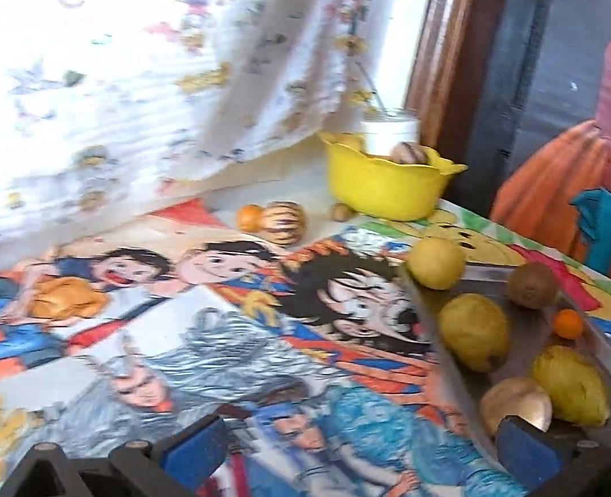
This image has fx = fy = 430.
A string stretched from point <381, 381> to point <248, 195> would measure 375 mm.
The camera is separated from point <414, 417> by 256 mm.
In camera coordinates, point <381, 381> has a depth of 287 mm.
